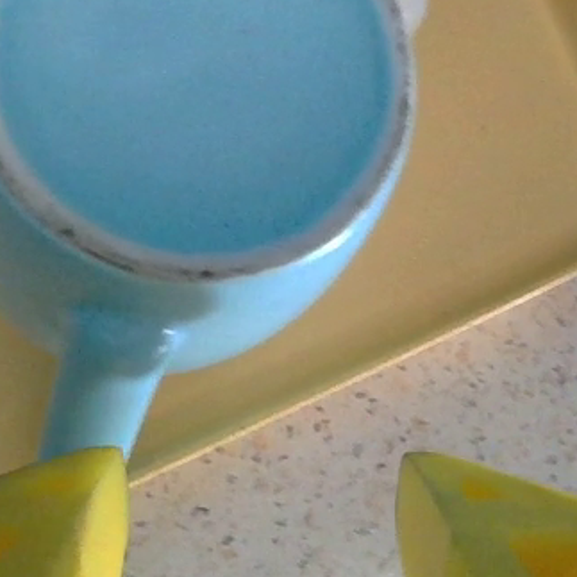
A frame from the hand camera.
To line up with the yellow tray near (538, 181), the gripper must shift right.
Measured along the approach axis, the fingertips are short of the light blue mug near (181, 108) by 13 mm.
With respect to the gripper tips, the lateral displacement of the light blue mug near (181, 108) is 10 mm to the left.
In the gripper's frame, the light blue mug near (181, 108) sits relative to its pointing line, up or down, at 48 mm up.
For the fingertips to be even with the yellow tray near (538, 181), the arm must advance 134 mm.
